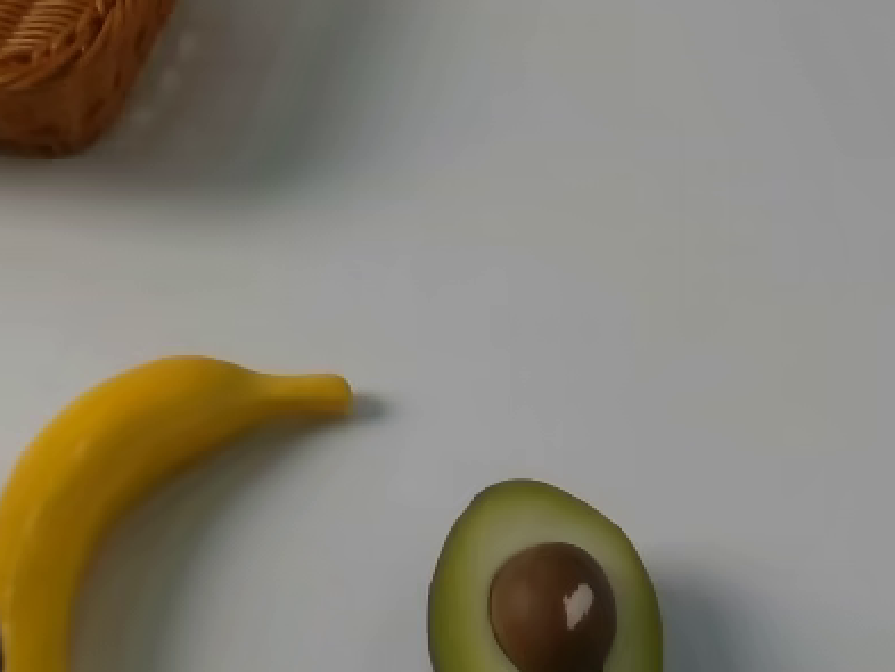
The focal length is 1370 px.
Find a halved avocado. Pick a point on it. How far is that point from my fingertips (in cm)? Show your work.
Where the fingertips would meet: pixel (538, 630), depth ≈ 12.0 cm
Halved avocado: pixel (547, 645), depth ≈ 35.3 cm
Forward = object depth - fingertip depth = 35.3 - 12.0 = 23.3 cm
Right of the fingertips ≈ 1.1 cm
Down from the fingertips ≈ 6.4 cm
Total distance = √(forward² + right² + down²) = √(23.3² + 1.1² + 6.4²) = 24.2 cm
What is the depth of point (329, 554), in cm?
41.7
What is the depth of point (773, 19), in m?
0.586
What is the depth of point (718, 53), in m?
0.571
